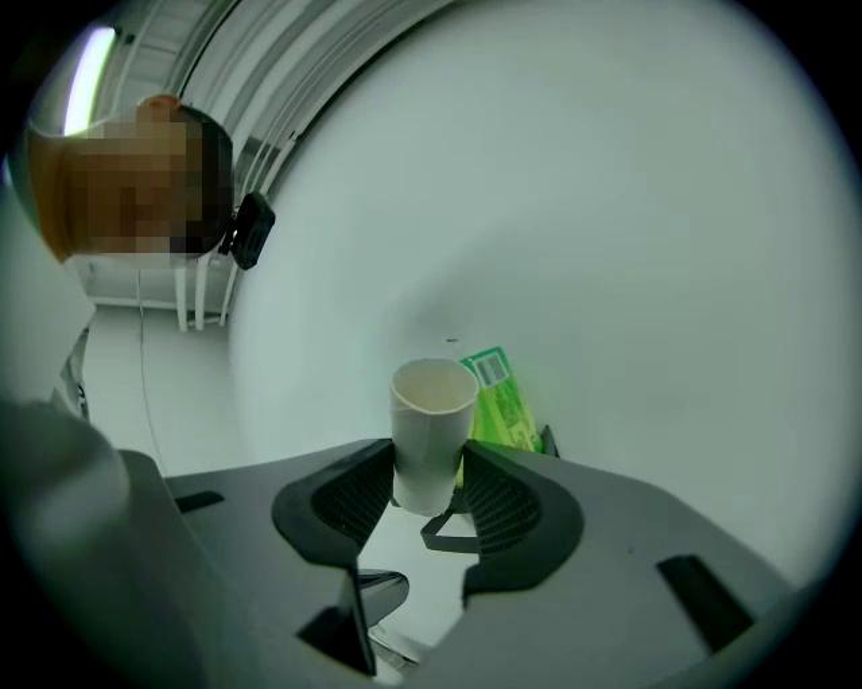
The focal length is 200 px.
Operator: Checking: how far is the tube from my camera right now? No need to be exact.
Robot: I'd say 0.09 meters.
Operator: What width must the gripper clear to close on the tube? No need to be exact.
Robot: 0.04 meters wide.
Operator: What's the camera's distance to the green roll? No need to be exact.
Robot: Approximately 0.15 meters.
